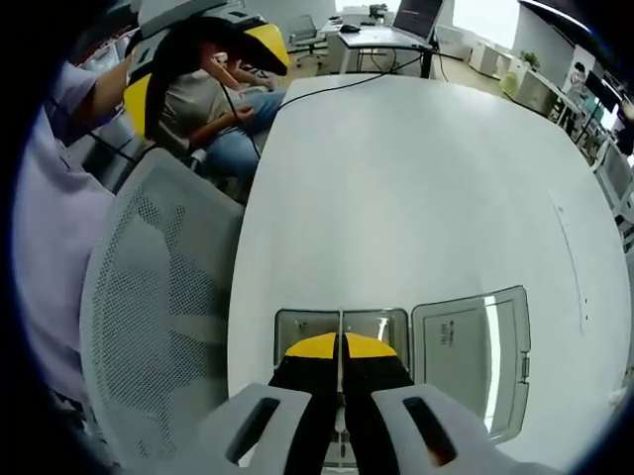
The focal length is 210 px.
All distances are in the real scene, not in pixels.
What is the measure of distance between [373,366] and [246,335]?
18.6 centimetres

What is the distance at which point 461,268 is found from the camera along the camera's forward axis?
0.217m

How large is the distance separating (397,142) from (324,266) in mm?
242

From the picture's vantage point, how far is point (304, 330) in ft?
0.665

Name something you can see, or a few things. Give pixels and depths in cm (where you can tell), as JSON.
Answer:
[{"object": "thin flat divider plate", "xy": [341, 322]}, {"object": "grey hinged lid-like panel", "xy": [471, 361], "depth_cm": 13.3}, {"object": "fixture", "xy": [297, 325]}]

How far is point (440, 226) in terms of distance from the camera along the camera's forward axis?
243mm

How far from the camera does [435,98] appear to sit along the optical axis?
389 mm

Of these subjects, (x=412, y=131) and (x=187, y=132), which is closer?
(x=412, y=131)

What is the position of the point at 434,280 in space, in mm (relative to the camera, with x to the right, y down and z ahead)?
(116, 44, 216)

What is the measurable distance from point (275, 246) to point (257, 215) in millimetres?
60

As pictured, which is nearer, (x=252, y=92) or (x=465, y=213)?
(x=465, y=213)

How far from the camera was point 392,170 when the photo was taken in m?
0.287

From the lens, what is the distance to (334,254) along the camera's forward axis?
24.0 centimetres

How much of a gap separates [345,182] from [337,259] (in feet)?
0.373

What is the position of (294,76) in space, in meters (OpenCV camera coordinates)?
(-0.524, -2.301, 2.206)

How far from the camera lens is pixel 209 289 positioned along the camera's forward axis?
0.230 metres

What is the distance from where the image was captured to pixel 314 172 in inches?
11.67
